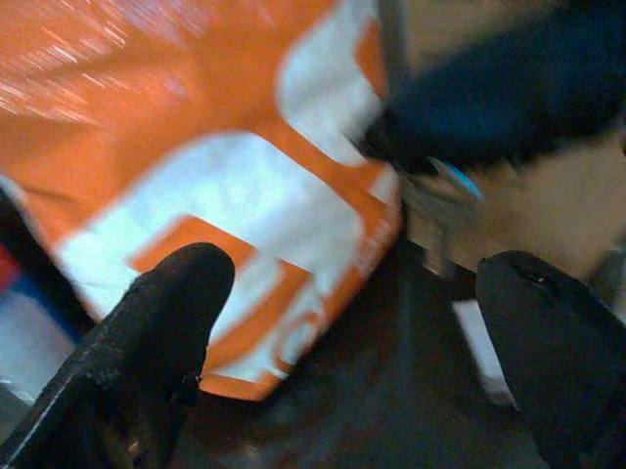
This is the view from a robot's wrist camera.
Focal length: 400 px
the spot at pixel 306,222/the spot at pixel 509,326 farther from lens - the spot at pixel 306,222
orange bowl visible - no
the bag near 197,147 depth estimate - 24.7 cm
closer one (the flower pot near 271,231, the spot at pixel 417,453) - not in the image
